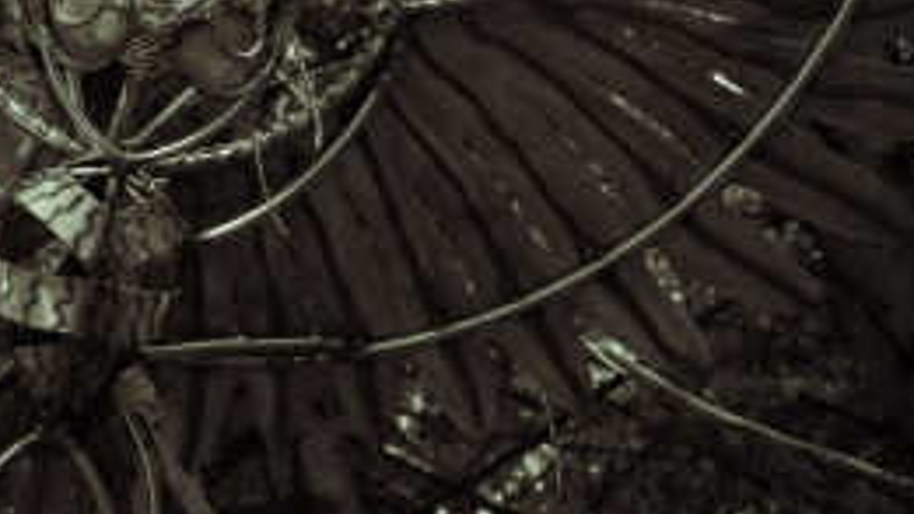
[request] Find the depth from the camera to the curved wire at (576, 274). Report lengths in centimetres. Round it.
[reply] 118 centimetres
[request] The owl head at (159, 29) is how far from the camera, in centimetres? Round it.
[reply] 112 centimetres
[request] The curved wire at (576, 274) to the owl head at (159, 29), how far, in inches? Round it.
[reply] 10 inches
